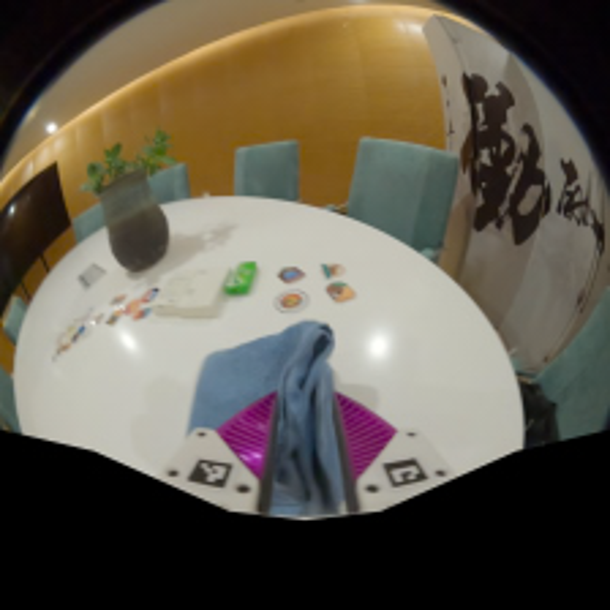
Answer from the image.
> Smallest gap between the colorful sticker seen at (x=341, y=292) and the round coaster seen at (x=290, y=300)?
4.0 centimeters
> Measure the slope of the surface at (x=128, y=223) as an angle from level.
76°
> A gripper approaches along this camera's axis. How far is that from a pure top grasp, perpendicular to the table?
49°
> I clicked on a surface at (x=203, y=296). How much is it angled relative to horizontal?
1°
